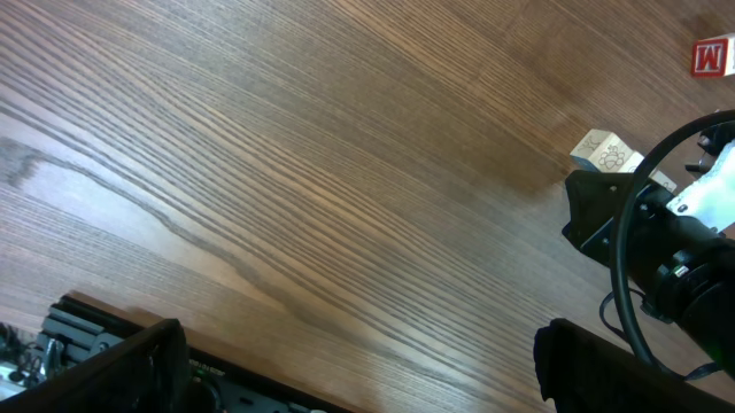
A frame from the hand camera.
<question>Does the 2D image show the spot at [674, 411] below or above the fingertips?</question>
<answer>below</answer>
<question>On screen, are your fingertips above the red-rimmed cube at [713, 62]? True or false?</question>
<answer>false</answer>
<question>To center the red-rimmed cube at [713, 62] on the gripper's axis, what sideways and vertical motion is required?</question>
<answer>295 millimeters right and 45 millimeters up</answer>
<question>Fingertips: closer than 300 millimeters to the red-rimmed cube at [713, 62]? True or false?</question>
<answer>false</answer>
